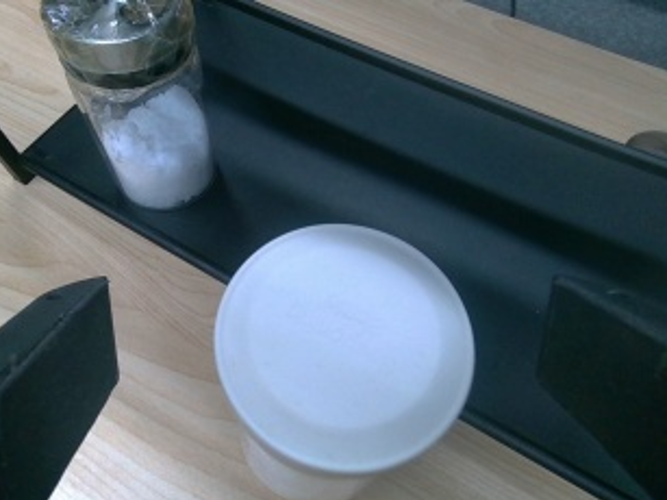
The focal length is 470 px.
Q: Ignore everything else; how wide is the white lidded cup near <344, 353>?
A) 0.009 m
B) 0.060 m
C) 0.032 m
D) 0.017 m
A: B) 0.060 m
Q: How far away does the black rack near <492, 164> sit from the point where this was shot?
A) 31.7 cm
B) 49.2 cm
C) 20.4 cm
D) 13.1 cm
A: A) 31.7 cm
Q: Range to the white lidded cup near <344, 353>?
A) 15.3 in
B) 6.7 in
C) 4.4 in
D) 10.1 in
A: C) 4.4 in
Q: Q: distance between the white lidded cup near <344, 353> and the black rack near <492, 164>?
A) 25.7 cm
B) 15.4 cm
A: A) 25.7 cm
